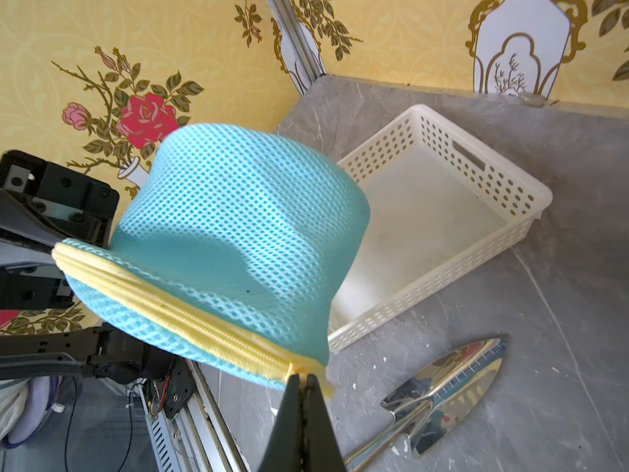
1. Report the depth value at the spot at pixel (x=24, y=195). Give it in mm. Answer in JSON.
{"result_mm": 162}
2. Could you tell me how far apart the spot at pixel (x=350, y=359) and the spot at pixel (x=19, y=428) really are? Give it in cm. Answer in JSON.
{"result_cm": 83.4}
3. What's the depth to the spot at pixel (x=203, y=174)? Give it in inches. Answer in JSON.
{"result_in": 6.5}
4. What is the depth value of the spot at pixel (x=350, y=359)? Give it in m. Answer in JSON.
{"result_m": 0.400}
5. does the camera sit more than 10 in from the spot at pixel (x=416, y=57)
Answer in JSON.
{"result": true}
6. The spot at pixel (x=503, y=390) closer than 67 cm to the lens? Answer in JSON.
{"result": true}
